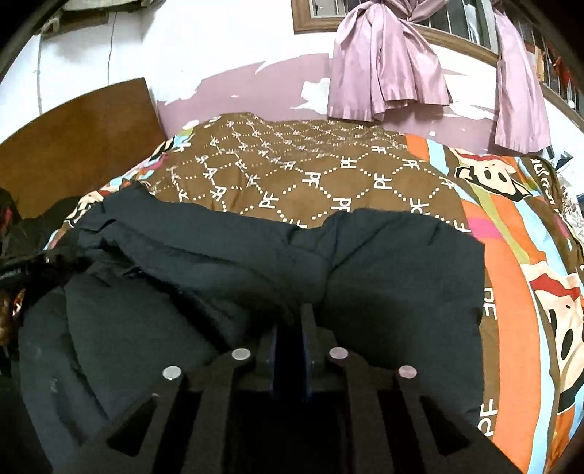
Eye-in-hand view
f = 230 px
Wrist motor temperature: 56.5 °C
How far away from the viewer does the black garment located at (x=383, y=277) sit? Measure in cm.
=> 13.3 cm
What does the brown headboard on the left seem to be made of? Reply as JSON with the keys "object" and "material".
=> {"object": "headboard", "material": "wood"}
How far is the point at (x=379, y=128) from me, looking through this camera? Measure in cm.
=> 59.6 cm
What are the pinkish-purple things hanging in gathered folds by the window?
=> They are curtains.
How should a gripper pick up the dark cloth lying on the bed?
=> Pinch a fold gently and lift slowly.
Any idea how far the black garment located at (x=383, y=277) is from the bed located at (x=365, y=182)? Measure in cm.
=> 19.6 cm
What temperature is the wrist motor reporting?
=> The wrist motor is reporting 56.5 °C.
